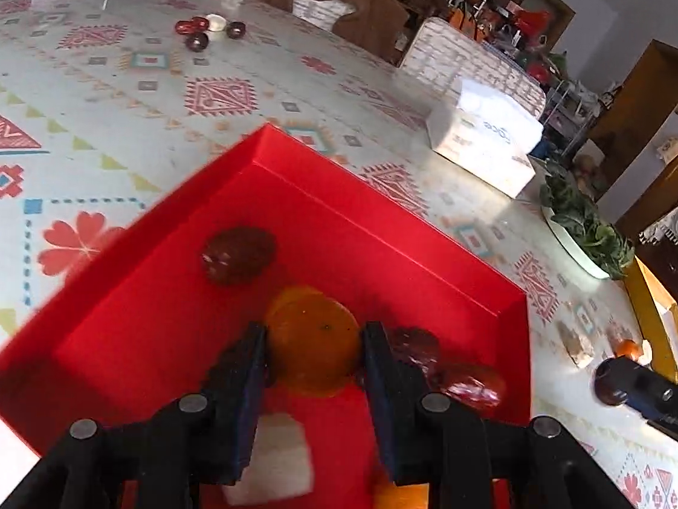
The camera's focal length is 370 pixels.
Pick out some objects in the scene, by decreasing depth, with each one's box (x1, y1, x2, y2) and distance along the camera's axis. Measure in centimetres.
white wicker chair: [399, 18, 546, 118]; 80.6 cm
white plate: [541, 206, 610, 279]; 43.4 cm
white block: [427, 104, 535, 198]; 40.6 cm
white tissue pack: [427, 78, 543, 198]; 40.5 cm
green leafy vegetable: [540, 162, 634, 279]; 39.6 cm
white block: [222, 413, 314, 506]; 11.2 cm

